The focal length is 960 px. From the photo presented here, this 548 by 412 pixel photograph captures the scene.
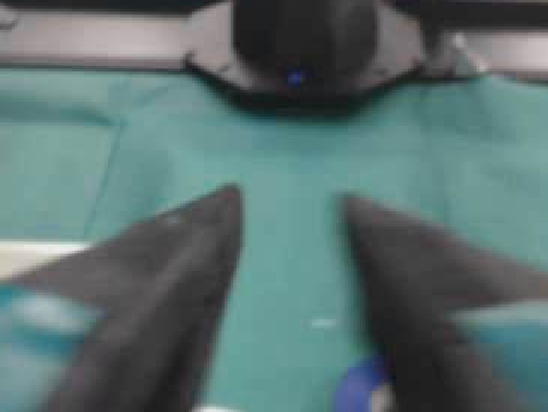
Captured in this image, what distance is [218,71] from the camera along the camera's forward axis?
0.783m

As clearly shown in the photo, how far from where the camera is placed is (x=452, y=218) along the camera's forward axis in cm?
64.2

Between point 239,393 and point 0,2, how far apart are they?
60.7cm

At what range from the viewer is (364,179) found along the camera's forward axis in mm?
679

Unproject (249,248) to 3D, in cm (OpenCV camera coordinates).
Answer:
(-1.4, 2.7, 60.5)

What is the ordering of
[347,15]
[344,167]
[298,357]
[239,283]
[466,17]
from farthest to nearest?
[466,17]
[347,15]
[344,167]
[239,283]
[298,357]

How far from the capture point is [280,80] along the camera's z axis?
2.533 feet

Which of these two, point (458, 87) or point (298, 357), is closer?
point (298, 357)

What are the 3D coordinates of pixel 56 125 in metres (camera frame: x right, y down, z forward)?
(-0.167, -0.061, 0.746)

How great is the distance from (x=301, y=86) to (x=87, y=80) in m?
0.178

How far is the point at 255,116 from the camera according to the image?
2.472ft

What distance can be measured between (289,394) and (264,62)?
361 mm

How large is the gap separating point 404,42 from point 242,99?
0.539 ft

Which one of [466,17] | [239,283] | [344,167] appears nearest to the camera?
[239,283]

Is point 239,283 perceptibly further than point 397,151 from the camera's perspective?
No

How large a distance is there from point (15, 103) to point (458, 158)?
0.349m

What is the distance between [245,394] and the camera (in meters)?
0.499

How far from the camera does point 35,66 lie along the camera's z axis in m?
0.818

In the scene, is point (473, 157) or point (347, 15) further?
point (347, 15)

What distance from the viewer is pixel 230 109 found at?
76.3 centimetres

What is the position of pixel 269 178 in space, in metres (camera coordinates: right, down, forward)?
(-0.002, -0.019, 0.678)

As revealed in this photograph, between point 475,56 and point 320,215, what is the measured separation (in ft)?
0.841

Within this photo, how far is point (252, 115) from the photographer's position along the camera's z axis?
0.756 metres
